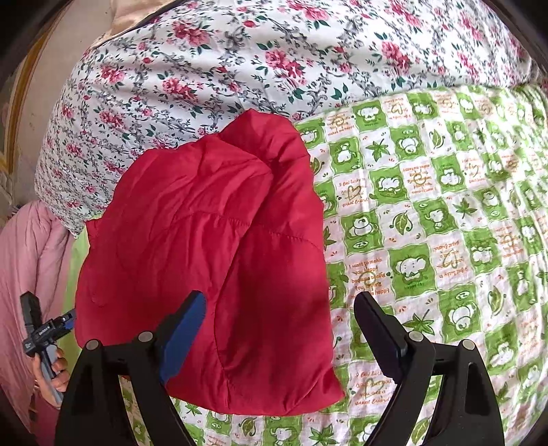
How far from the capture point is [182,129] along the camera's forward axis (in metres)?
0.279

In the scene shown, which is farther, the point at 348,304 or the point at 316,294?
the point at 348,304

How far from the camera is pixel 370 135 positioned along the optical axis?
0.701 feet

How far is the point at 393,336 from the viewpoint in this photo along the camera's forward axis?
0.069 m

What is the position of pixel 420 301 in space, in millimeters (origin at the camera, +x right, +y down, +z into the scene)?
(116, 55, 138)

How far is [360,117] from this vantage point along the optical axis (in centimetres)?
21.7

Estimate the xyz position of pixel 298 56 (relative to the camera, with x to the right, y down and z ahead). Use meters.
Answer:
(0.026, -0.220, 0.191)

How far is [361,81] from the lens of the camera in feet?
0.693

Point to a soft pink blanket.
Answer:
(27,261)

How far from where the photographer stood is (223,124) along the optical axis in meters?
0.284

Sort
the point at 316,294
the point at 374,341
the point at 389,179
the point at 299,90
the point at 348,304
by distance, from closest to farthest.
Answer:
the point at 374,341, the point at 316,294, the point at 348,304, the point at 389,179, the point at 299,90

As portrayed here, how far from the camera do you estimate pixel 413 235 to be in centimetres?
16.6

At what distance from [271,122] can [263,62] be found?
0.092 meters

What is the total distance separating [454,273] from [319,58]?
277mm

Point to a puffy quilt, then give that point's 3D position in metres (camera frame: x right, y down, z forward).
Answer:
[240, 69], at (-0.048, -0.208, 0.203)

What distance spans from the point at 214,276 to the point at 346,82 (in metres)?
0.279

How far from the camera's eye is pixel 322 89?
8.92 inches

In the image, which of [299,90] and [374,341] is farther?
[299,90]
